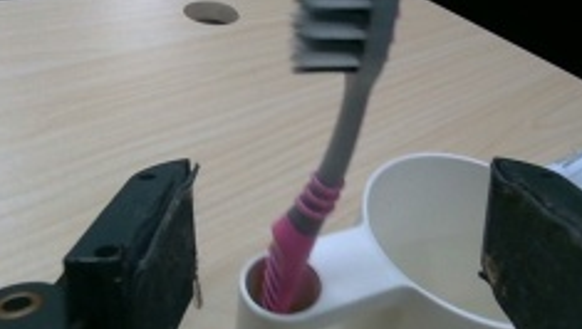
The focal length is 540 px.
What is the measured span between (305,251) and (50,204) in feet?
0.637

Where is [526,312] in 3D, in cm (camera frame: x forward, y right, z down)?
(8.8, 3.9, 2.5)

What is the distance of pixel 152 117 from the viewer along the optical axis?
0.349 m

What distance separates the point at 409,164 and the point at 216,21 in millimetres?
332

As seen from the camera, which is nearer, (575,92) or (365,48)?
(365,48)

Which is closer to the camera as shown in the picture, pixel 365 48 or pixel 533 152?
pixel 365 48

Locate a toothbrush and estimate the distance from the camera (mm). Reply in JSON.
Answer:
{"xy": [345, 70], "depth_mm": 101}

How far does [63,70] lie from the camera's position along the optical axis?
37.5 cm

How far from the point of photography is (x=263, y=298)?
141 mm

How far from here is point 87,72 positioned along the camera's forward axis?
1.237 ft

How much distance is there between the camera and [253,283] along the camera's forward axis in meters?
0.142

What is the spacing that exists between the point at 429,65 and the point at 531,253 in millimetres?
417

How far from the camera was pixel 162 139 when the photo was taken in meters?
0.334

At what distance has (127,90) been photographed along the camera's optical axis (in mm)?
369

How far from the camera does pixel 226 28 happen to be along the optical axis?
18.48 inches

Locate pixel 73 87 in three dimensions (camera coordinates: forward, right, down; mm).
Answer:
(360, -145, -51)

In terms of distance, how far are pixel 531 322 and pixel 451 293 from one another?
146mm

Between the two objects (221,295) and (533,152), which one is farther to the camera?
(533,152)
